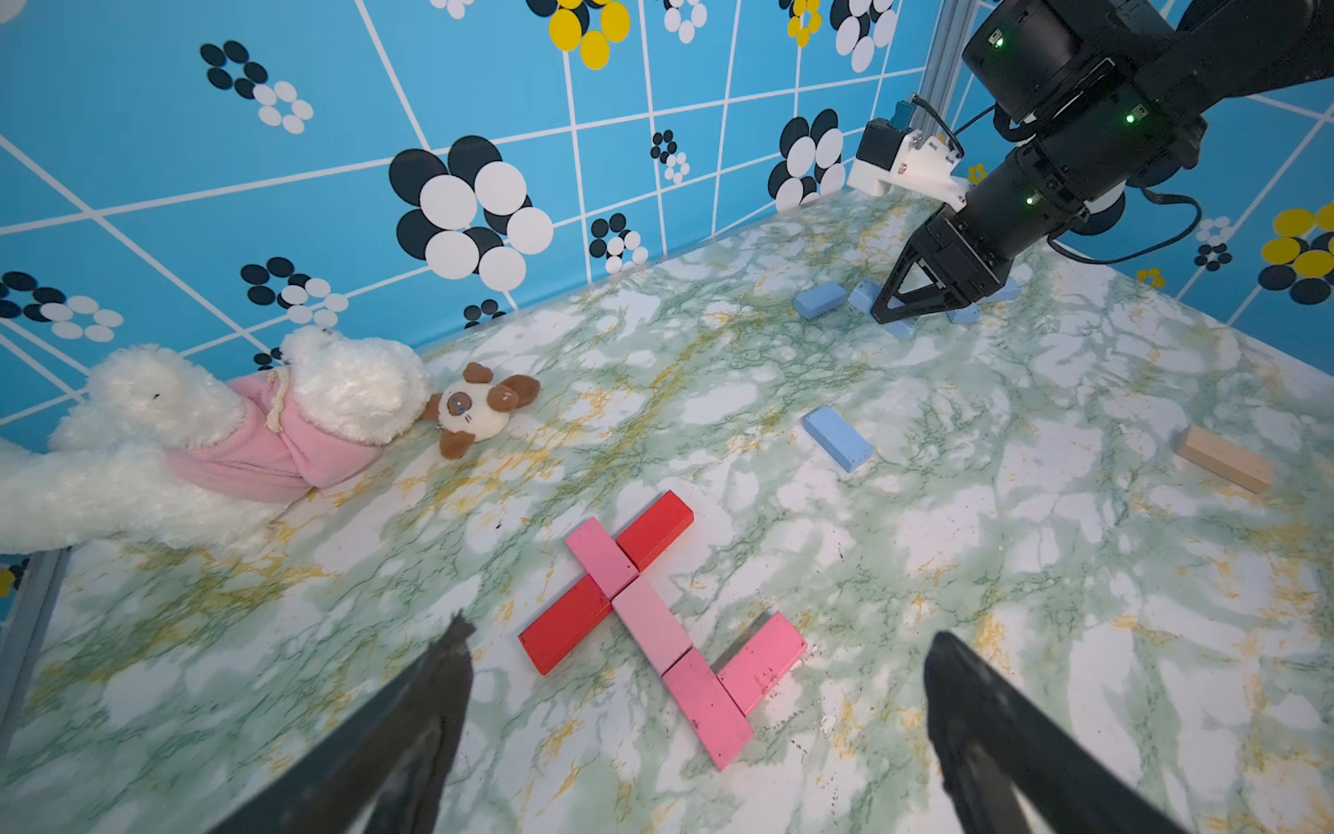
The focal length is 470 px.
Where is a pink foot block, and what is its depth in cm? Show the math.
Position in the image: (775, 647)
Edges: (731, 697), (794, 628)
Size in pixels = sqrt((794 - 731)^2 + (697 - 628)^2) = 93 px
True size ≈ 6.0 cm
Distance = focal length * true size / size in pixels = 470 * 6.0 / 93 = 30.3 cm
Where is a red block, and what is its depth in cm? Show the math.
Position in the image: (669, 516)
Edges: (628, 556), (683, 501)
Size in pixels = sqrt((683 - 628)^2 + (556 - 501)^2) = 78 px
True size ≈ 6.1 cm
Distance = focal length * true size / size in pixels = 470 * 6.1 / 78 = 36.8 cm
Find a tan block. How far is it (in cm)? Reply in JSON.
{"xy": [1206, 450], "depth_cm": 41.3}
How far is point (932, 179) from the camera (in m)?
0.35
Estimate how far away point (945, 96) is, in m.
0.78
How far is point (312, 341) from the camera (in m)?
0.38
